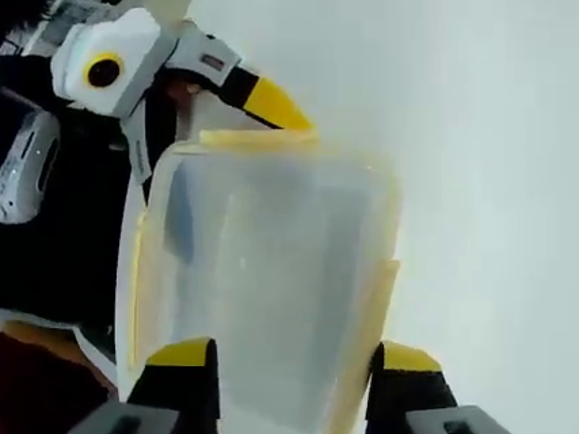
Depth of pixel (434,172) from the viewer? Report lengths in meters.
0.175 meters

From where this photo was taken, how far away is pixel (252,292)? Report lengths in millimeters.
214 millimeters

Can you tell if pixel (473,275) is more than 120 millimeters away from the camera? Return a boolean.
True

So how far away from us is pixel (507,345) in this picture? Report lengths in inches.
5.5 inches

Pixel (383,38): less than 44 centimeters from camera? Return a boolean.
True

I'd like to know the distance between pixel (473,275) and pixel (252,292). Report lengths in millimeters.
161 millimeters

